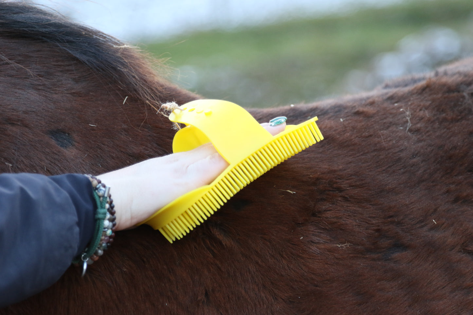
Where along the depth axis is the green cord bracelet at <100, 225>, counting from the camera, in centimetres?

35.1 cm

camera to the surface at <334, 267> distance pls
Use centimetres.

44.8 cm

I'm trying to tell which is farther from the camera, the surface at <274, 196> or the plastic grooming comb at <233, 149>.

the surface at <274, 196>

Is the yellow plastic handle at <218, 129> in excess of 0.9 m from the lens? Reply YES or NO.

NO

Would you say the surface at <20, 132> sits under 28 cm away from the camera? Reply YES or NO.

NO

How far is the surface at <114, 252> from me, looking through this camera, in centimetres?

41.4 cm

